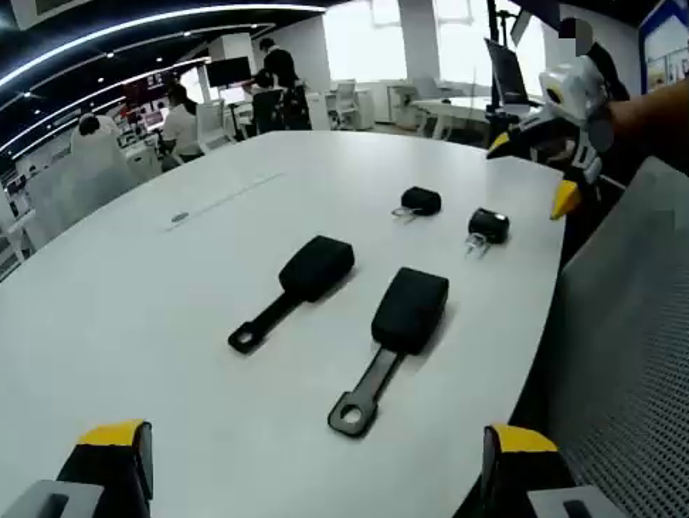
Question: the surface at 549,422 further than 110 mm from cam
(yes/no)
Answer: Yes

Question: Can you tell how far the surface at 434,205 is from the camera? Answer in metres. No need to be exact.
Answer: Around 0.41 m.

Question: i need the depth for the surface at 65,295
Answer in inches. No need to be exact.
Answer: I'd estimate 13 in.

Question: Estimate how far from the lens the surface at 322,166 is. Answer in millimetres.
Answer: I'd estimate 635 mm.

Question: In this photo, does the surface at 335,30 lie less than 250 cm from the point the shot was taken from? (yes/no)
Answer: No

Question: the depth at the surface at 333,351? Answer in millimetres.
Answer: 237 mm, roughly.

